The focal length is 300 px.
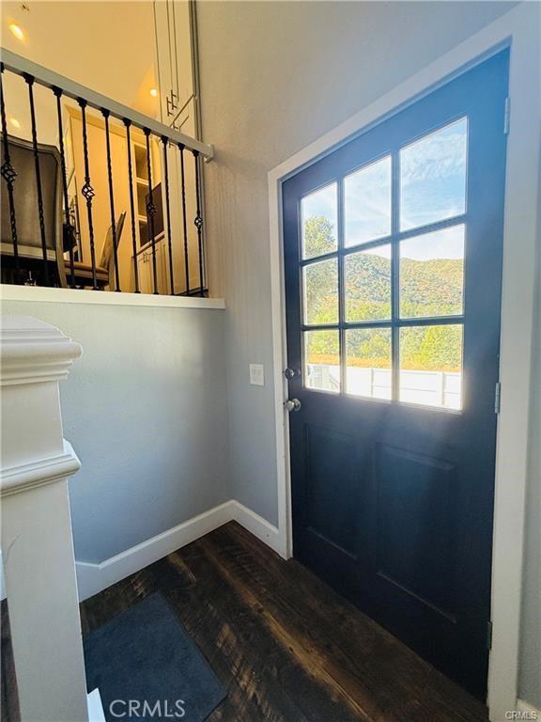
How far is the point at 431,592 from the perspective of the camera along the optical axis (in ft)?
3.53

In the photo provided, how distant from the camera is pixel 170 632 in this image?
125cm

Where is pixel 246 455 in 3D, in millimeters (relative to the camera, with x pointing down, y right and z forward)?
(578, -147, 1856)

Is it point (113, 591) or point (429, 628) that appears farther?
point (113, 591)

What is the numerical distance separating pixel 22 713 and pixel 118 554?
1101 mm

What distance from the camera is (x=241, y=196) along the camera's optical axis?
168 centimetres

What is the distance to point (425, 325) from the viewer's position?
3.39 ft

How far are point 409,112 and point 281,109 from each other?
2.22 feet

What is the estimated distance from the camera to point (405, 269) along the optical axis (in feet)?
3.50

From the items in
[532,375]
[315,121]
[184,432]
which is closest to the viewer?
[532,375]

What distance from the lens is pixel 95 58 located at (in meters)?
3.28

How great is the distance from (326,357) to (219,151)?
4.69 ft

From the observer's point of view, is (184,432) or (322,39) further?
(184,432)

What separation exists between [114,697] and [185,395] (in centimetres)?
119

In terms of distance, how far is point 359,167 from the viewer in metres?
1.16

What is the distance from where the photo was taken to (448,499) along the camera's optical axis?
3.31ft

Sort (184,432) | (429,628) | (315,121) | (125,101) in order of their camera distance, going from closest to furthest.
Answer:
(429,628) < (315,121) < (184,432) < (125,101)

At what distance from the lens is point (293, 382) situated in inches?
59.8

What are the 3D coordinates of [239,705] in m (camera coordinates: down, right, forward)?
(1.13, -0.10, 0.99)

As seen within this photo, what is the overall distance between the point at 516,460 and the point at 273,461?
1092 mm

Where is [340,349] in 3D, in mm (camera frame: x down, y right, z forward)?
(-51, 302, 1307)

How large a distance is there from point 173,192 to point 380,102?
1.88 metres

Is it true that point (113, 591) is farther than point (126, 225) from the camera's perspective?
No
